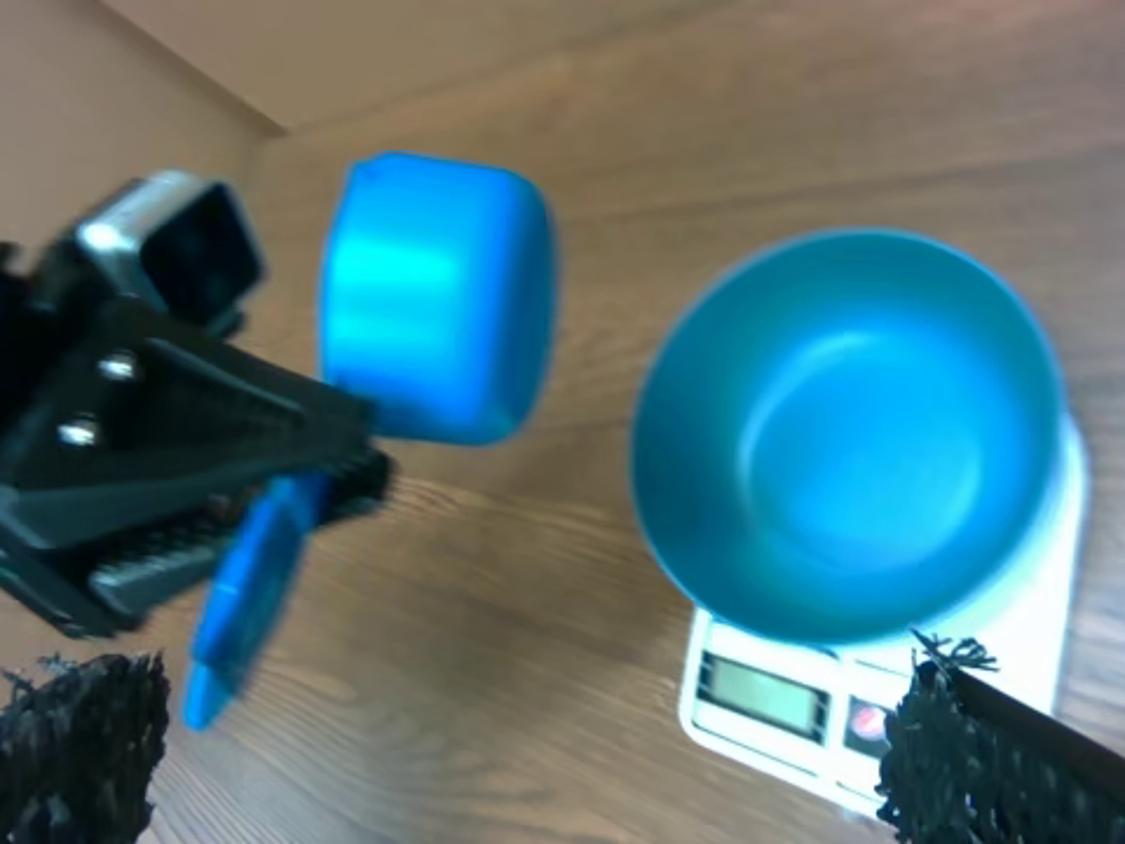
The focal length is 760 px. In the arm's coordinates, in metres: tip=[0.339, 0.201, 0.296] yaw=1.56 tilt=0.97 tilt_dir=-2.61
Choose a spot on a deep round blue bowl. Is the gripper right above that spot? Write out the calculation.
Deep round blue bowl: pixel (849, 423)
Where the gripper would land: (965, 701)
Gap right in the picture: about -0.022 m
Gap up in the picture: about 0.121 m
Picture right, in the arm's axes = (cos(yaw), sin(yaw)) = (cos(1.56), sin(1.56)) = (0.011, 1.000)
Picture up, in the arm's axes = (-sin(yaw), cos(yaw)) = (-1.000, 0.011)
Move = gap right * picture right + gap up * picture up = -0.022 * (0.011, 1.000) + 0.121 * (-1.000, 0.011) = (-0.121, -0.021) m
New position = tip + move = (0.339, 0.201) + (-0.121, -0.021) = (0.218, 0.180) m
Length of the move = sqrt((-0.121)^2 + (-0.021)^2) = 0.123 m
Lined up (within 0.02 m)? 0.123 >= 0.02, so no
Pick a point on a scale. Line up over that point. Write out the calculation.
Scale: pixel (786, 704)
Where the gripper would land: (965, 701)
Gap right in the picture: about -0.073 m
Gap up in the picture: about -0.002 m
Picture right, in the arm's axes = (cos(yaw), sin(yaw)) = (cos(1.56), sin(1.56)) = (0.011, 1.000)
Picture up, in the arm's axes = (-sin(yaw), cos(yaw)) = (-1.000, 0.011)
Move = gap right * picture right + gap up * picture up = -0.073 * (0.011, 1.000) + (-0.002) * (-1.000, 0.011) = (0.001, -0.073) m
New position = tip + move = (0.339, 0.201) + (0.001, -0.073) = (0.340, 0.128) m
Length of the move = sqrt(0.001^2 + (-0.073)^2) = 0.073 m
Lined up to begin with (within 0.02 m)? 0.073 >= 0.02, so no
